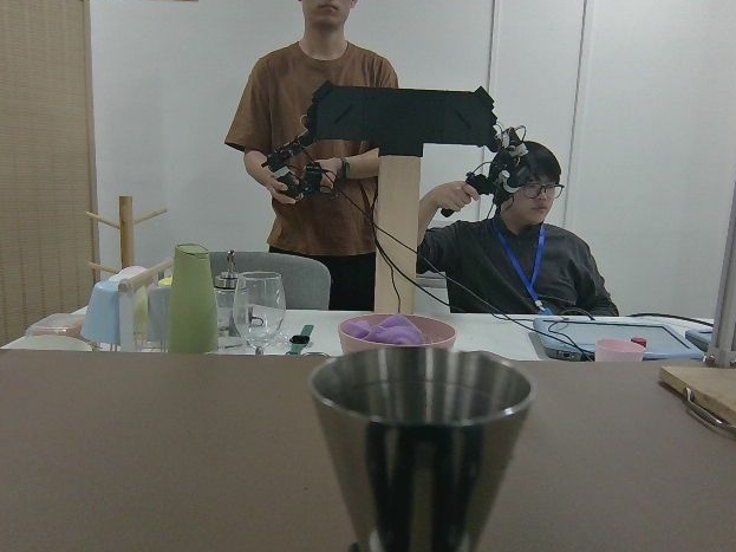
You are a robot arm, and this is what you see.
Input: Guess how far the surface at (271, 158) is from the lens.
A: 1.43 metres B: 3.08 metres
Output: A: 1.43 metres
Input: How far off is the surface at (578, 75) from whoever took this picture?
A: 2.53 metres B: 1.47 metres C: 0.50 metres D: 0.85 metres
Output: A: 2.53 metres
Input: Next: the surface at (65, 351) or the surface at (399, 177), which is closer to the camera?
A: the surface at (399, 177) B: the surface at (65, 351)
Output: B: the surface at (65, 351)
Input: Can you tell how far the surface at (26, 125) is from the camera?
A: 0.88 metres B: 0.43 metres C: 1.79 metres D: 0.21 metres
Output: C: 1.79 metres
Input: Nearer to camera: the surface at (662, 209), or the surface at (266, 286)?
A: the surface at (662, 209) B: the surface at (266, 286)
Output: B: the surface at (266, 286)
